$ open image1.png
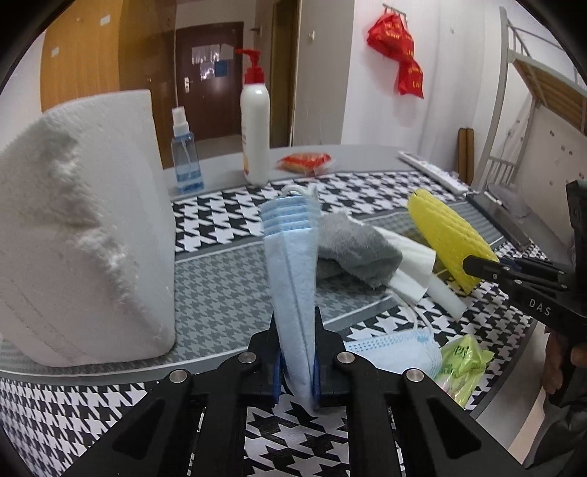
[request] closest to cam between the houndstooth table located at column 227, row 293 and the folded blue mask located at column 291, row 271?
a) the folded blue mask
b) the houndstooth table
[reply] a
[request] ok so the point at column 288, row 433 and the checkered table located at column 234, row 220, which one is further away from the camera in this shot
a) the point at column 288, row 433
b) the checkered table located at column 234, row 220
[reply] b
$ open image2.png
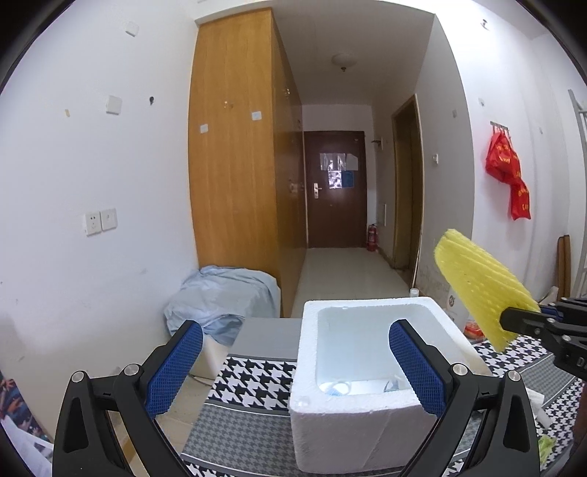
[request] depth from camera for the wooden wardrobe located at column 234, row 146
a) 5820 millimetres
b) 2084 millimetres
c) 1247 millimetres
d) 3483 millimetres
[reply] c
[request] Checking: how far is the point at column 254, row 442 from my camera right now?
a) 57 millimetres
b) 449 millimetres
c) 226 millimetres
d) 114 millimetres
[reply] c
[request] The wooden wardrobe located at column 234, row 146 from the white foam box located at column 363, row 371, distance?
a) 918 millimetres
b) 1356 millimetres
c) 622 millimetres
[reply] b
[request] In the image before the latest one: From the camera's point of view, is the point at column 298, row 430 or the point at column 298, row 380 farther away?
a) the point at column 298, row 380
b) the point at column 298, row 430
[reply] b
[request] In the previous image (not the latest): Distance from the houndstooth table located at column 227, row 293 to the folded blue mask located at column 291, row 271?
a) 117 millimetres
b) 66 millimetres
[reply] a
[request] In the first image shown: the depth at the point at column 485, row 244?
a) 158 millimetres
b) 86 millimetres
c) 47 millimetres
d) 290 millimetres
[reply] a
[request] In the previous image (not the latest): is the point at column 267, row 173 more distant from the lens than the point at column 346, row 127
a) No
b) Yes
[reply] a
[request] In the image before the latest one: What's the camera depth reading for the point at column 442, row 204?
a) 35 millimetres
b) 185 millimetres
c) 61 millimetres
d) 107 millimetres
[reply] b
